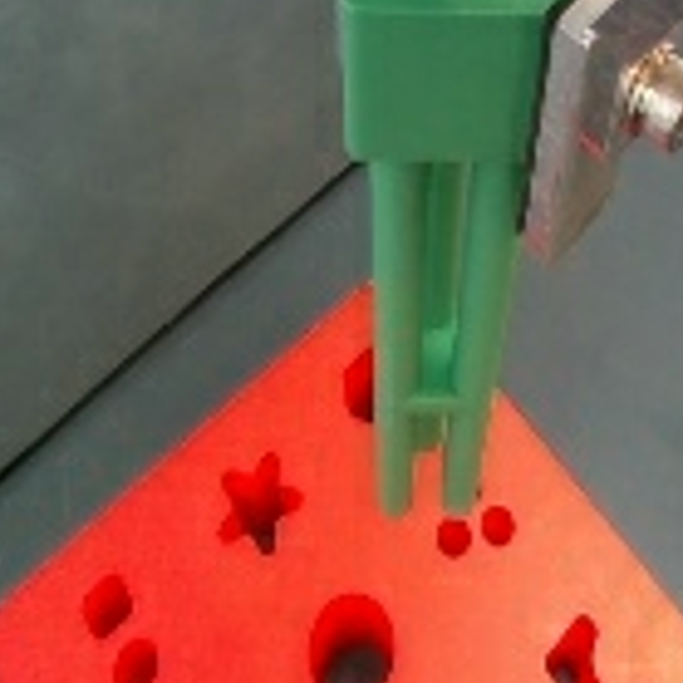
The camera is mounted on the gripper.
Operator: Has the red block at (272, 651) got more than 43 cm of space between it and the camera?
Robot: no
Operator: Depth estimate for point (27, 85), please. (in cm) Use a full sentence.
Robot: Relative to the camera, point (27, 85) sits at a depth of 40.9 cm.
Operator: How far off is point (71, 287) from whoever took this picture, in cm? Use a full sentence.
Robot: The depth of point (71, 287) is 42.9 cm.
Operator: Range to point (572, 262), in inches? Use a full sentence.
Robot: Point (572, 262) sits 18.0 in from the camera.
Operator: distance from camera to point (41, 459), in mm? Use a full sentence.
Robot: From the viewpoint of this photo, point (41, 459) is 427 mm away.
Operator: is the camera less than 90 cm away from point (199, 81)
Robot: yes
